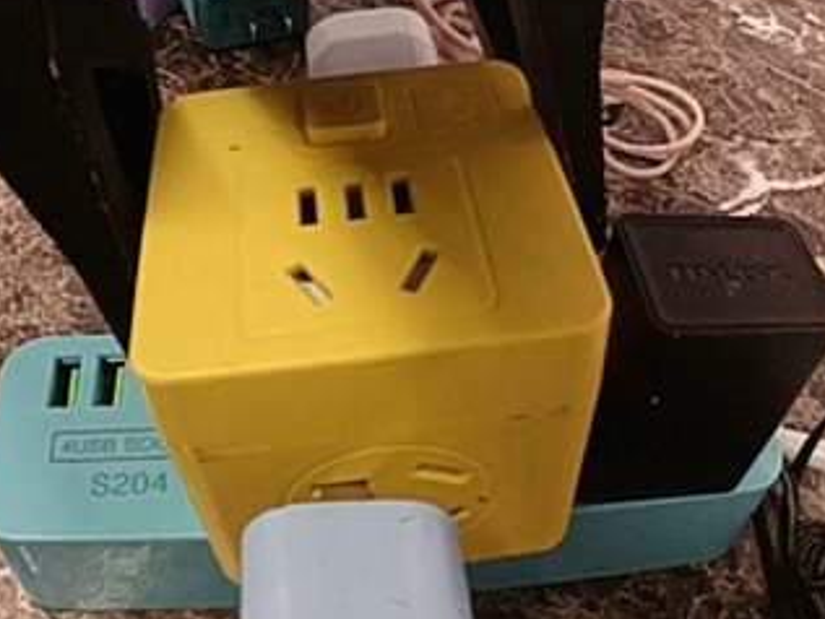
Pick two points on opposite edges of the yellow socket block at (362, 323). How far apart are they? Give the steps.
Actual size ≈ 5.7 cm
Endpoints: (132, 345), (606, 300)
Apparent size = √((606 - 132)² + (345 - 300)²) = 476 px
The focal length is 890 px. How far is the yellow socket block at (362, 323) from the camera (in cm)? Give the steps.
Distance = focal length × actual size / apparent size = 890 × 5.7 / 476 = 10.7 cm
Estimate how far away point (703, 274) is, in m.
0.129
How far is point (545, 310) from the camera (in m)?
0.104
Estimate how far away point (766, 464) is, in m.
0.157
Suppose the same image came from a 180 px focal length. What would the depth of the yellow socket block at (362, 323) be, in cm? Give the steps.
Distance = focal length × actual size / apparent size = 180 × 5.7 / 476 = 2.2 cm
